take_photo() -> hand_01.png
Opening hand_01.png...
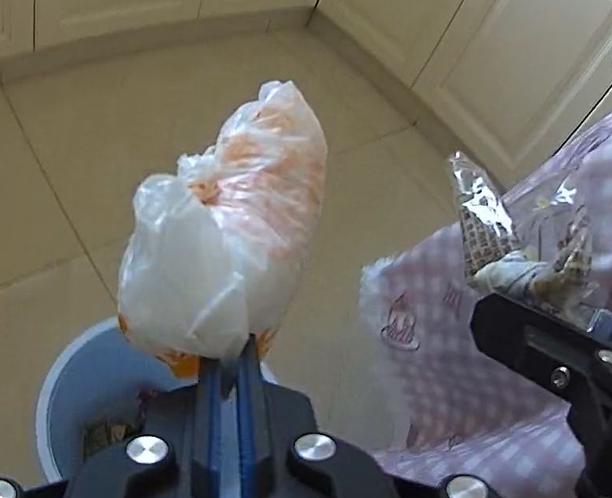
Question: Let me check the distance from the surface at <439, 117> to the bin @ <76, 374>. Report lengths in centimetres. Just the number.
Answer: 110.9

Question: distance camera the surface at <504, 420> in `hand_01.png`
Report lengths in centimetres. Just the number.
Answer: 37.2

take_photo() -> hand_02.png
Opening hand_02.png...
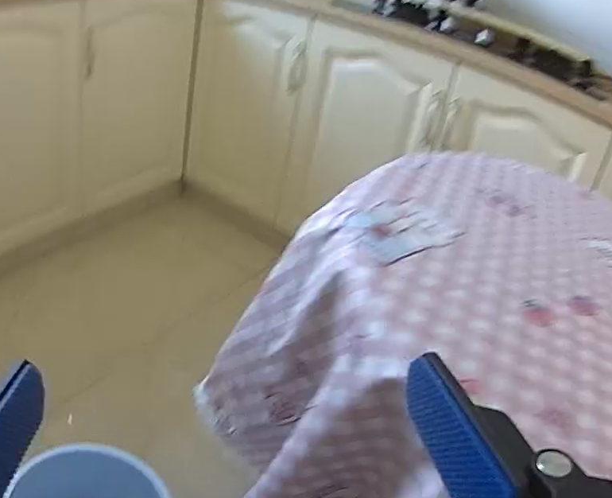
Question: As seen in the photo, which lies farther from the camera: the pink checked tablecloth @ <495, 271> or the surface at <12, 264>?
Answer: surface at <12, 264>

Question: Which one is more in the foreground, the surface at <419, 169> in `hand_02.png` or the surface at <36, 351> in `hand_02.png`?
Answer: surface at <419, 169> in `hand_02.png`

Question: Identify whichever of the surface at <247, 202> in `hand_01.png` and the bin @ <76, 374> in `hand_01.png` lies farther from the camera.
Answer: bin @ <76, 374> in `hand_01.png`

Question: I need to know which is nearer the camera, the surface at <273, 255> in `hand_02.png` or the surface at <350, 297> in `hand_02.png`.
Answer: surface at <350, 297> in `hand_02.png`

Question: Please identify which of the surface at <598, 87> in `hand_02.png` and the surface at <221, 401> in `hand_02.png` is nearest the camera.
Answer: surface at <221, 401> in `hand_02.png`

